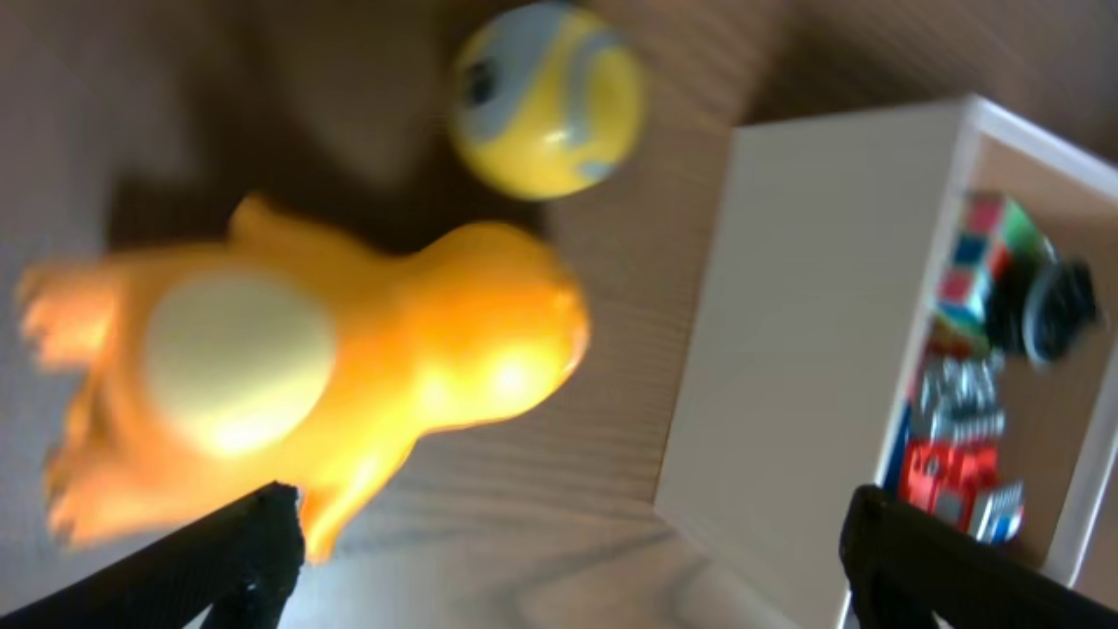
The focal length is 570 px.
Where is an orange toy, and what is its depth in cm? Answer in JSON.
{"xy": [351, 374], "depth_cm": 14.1}
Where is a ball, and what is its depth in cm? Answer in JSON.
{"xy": [545, 98], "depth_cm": 15.7}
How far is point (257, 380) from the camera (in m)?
0.128
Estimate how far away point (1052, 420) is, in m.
0.285
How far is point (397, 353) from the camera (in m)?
0.151
